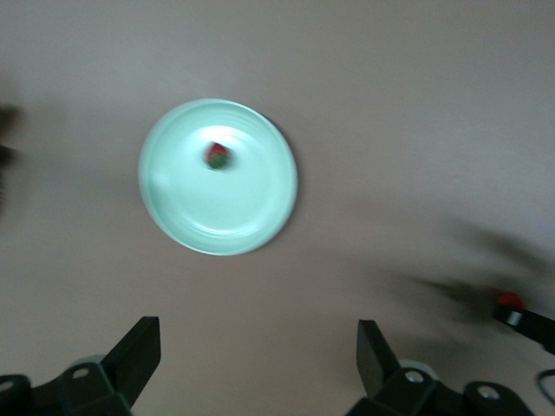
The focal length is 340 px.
How much farther forward along the gripper's pointing direction is the plate located at (x=228, y=212) than the fingertips?
=> 29.3 centimetres.
Compute the distance along the gripper's forward axis from the finger tips to the strawberry located at (x=218, y=156).
=> 26.6 centimetres.
Shift needed to aim at the strawberry located at (x=218, y=156), excluding any forward motion?
=> Left: 6.8 centimetres, then up: 10.8 centimetres.
Side offset from my fingertips to the plate located at (x=228, y=212)?
=> Left: 6.0 centimetres.
